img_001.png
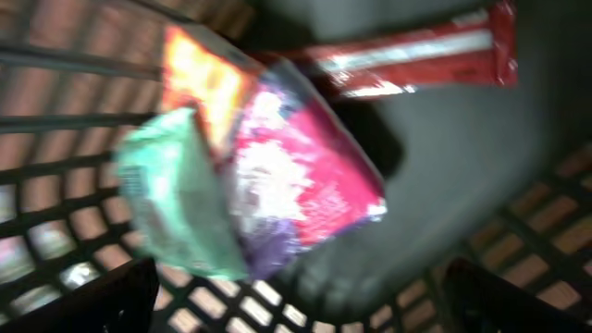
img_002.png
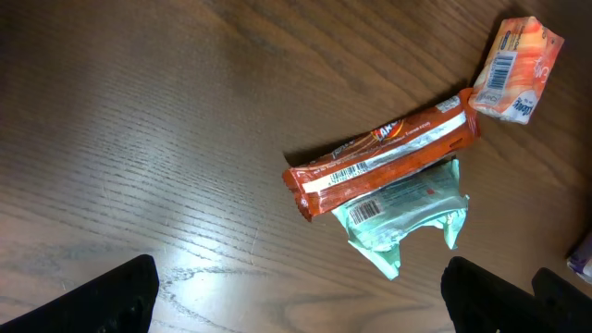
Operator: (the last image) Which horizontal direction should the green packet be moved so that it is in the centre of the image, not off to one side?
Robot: left
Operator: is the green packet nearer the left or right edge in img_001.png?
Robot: left
